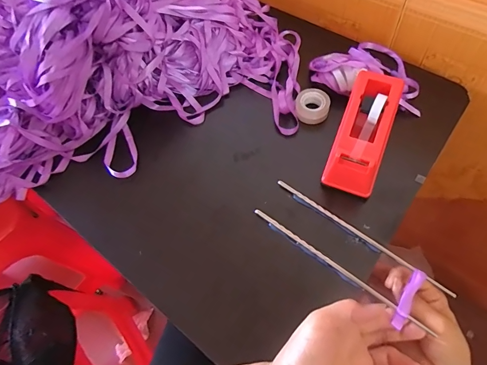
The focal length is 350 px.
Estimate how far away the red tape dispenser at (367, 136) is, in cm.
43.8
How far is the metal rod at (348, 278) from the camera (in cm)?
38.7
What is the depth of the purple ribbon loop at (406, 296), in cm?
36.1
